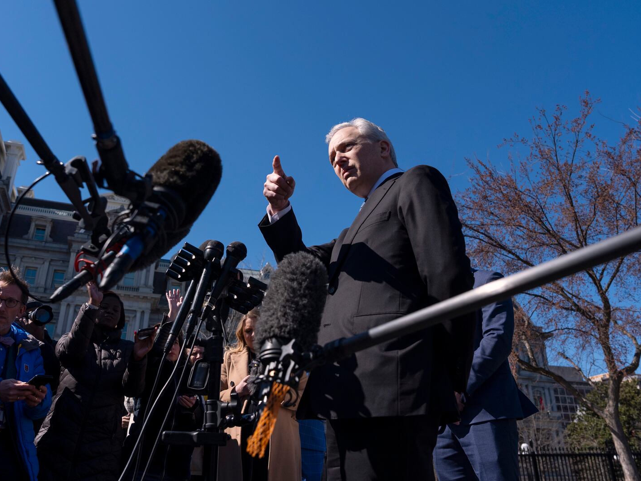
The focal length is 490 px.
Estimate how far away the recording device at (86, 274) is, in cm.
162.8
